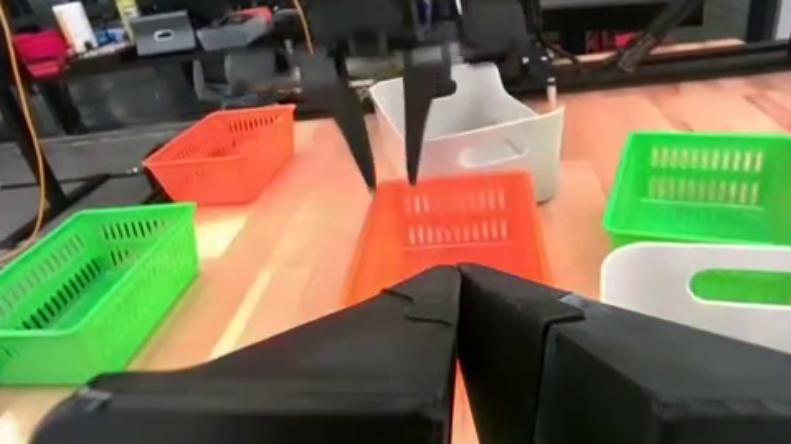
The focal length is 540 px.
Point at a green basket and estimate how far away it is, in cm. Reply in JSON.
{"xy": [15, 342], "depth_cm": 32.5}
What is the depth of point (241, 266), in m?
0.453
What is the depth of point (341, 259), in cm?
44.1
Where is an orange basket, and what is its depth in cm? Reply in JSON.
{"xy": [213, 167], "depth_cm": 53.9}
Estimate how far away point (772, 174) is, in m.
0.395
